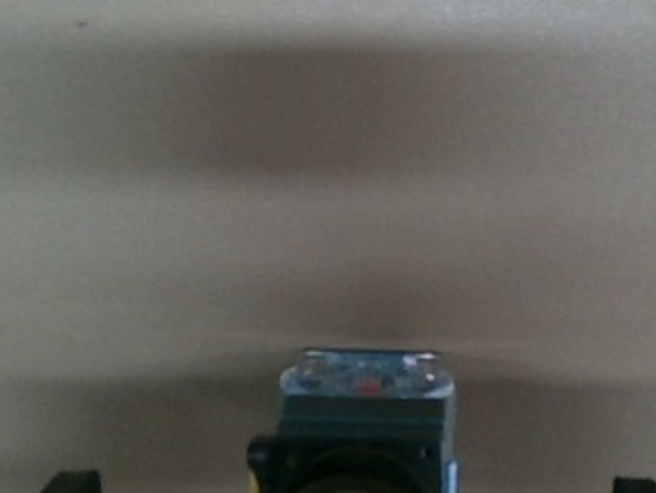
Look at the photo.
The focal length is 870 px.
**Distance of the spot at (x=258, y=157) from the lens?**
Approximately 192 mm.

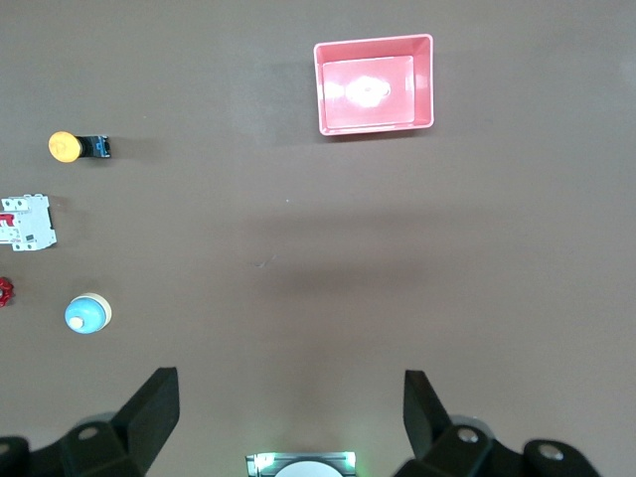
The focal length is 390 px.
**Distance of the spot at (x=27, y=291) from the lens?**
Approximately 621 mm.

